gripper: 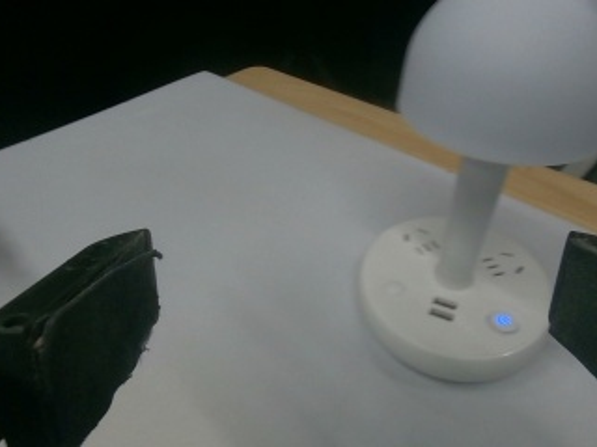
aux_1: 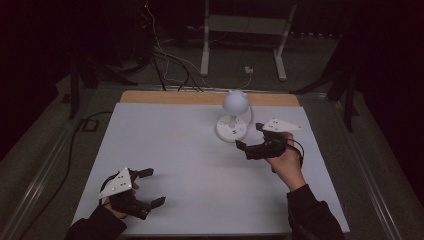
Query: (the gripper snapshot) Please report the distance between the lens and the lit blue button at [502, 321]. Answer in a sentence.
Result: The lit blue button at [502, 321] has a depth from the camera of 224mm.
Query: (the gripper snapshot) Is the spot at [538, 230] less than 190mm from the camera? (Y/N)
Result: N
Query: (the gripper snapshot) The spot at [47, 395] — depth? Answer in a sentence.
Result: In camera coordinates, the spot at [47, 395] has a depth of 57mm.
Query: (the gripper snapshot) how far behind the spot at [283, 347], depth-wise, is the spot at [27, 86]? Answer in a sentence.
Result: Taking the spot at [283, 347] as the reference, the spot at [27, 86] is farther away by 373mm.
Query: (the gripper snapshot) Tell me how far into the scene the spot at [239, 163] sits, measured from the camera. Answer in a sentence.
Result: From where the picture was taken, the spot at [239, 163] is about 418mm away.
